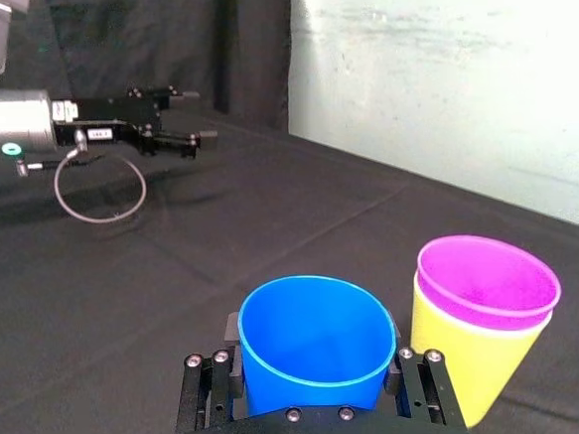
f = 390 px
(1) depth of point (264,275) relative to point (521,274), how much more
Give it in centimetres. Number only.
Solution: 13.7
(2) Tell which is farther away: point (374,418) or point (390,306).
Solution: point (390,306)
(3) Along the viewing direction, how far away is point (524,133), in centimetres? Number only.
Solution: 66.4
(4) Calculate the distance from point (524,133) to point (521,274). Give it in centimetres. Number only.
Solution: 56.6
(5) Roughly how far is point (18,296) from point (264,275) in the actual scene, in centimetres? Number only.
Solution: 20.0
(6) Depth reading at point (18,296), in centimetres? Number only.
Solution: 30.8
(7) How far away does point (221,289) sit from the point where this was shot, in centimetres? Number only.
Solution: 32.0
